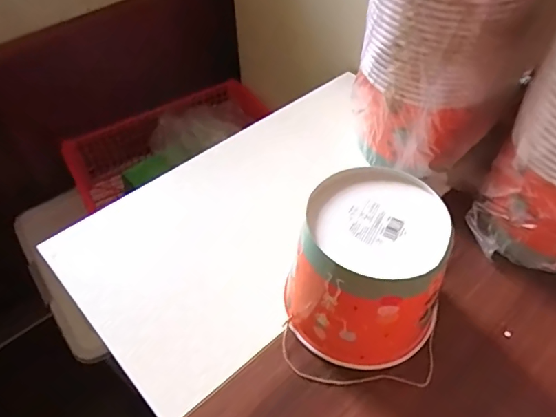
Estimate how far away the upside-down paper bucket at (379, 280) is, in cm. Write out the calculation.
Opposite edges: (367, 167), (367, 370)
Actual size: about 19.9 cm
Size in pixels = 370 - 167 = 203 px
Focal length: about 460 px
Distance from the camera = focal length * actual size / size in pixels = 460 * 19.9 / 203 = 45.1 cm
